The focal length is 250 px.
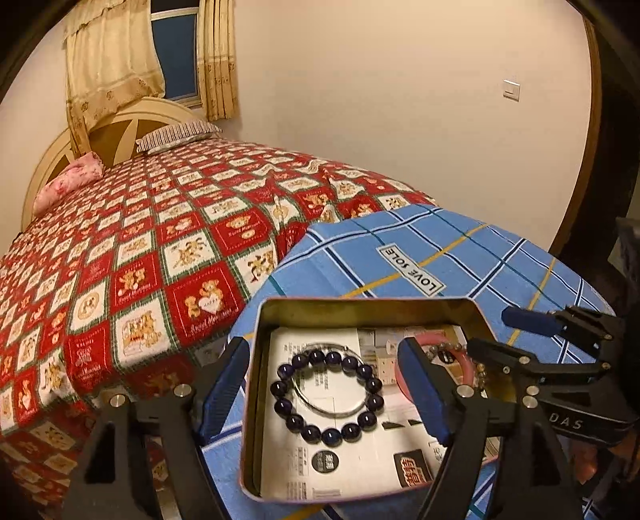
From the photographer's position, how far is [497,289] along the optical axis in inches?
10.82

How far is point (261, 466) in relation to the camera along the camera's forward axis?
0.412 ft

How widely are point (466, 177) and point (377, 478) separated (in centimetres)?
139.0

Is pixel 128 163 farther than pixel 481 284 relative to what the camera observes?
Yes

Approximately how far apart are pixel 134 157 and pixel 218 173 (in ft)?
4.587

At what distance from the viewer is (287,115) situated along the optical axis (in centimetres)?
189.2

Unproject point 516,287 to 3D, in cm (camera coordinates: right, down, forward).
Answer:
(28.1, 1.6, 27.5)

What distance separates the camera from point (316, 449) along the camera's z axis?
14.1 centimetres

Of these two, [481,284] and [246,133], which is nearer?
[481,284]

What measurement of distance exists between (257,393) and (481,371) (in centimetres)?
19.2

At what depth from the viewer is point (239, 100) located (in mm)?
1704

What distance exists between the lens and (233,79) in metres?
1.484

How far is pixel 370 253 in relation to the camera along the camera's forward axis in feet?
1.005

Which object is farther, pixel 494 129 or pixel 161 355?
pixel 494 129

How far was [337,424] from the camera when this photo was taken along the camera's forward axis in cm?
15.8

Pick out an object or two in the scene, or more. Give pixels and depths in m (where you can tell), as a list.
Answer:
- tin [360, 306]: 0.203 m
- dark bead bracelet [326, 396]

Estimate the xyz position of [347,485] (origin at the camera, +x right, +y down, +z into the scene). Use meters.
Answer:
(0.016, 0.140, 0.119)

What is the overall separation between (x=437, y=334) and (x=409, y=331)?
0.030 metres
